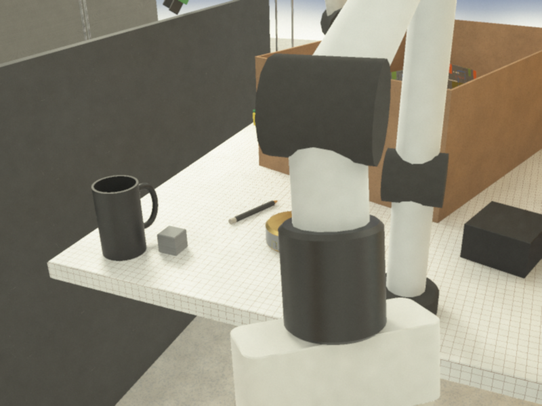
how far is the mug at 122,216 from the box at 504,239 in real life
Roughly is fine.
About 21 inches.
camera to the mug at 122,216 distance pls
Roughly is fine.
About 34 inches.
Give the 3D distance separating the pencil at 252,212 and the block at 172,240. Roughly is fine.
About 7 inches.
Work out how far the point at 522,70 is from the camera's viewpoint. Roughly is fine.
About 42 inches.
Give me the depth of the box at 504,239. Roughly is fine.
About 33 inches.
